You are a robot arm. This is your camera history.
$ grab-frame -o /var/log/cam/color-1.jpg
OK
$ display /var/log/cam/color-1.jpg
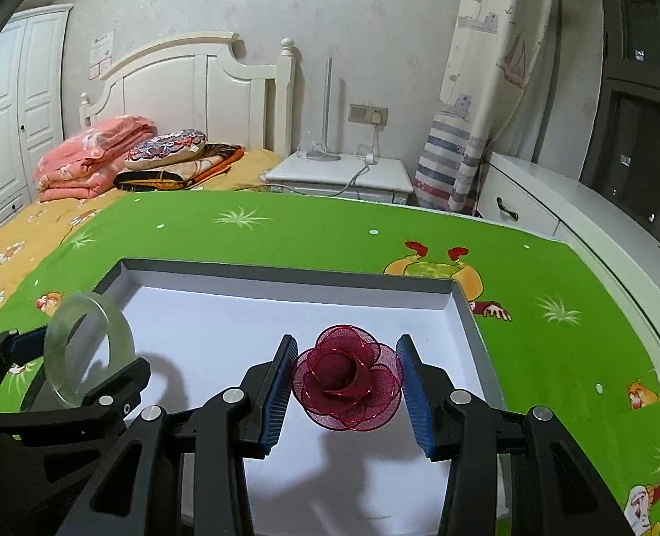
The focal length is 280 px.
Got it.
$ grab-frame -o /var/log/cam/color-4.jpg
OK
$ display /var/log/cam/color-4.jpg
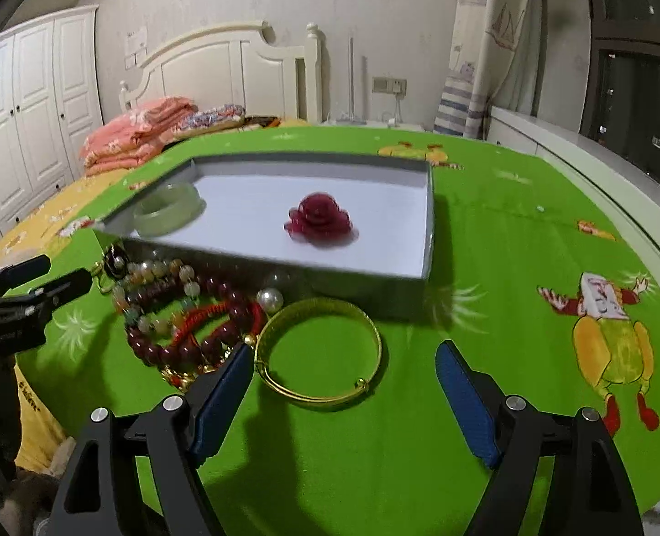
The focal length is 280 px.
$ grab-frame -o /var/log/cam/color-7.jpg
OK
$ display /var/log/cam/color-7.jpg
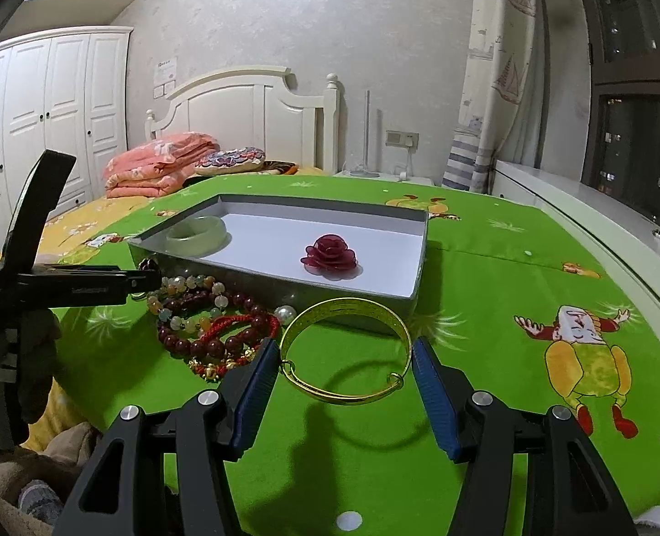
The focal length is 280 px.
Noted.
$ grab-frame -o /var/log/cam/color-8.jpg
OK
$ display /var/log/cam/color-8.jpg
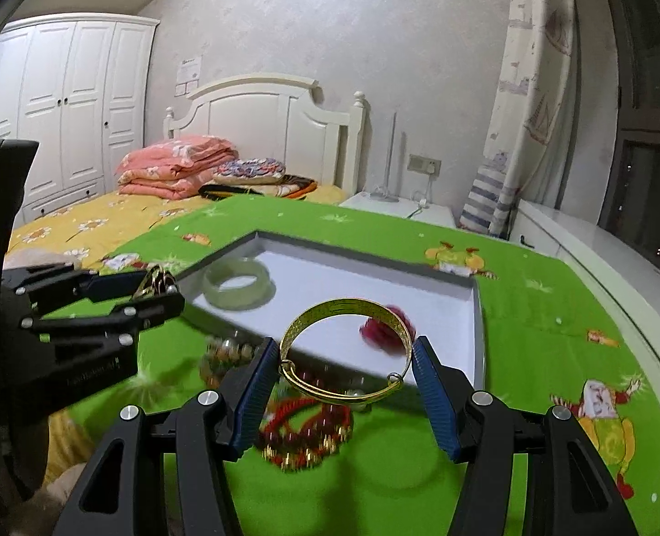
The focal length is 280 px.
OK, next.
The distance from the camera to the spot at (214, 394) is 2.8 inches.
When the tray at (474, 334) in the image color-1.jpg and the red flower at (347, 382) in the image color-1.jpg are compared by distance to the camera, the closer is the red flower.
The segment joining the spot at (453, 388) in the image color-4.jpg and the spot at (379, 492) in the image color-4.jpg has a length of 2.0 inches.
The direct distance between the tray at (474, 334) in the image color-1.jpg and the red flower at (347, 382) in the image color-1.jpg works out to 4.5 inches.
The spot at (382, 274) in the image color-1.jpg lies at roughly 8.0 inches from the camera.
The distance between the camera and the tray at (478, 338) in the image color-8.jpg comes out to 8.2 inches.
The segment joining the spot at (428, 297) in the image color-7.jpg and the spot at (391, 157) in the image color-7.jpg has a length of 54.7 inches.
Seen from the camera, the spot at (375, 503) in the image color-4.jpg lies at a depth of 3.1 inches.
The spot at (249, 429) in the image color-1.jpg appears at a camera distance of 2.5 inches.
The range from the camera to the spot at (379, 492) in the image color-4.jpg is 3.2 inches.
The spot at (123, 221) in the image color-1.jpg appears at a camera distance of 13.0 inches.
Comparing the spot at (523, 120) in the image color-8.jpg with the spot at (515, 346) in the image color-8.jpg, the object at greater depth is the spot at (523, 120) in the image color-8.jpg.
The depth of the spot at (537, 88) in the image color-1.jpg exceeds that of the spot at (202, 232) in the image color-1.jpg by 8.8 inches.
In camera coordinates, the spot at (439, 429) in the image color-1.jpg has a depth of 2.5 inches.
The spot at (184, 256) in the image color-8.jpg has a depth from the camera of 14.4 inches.
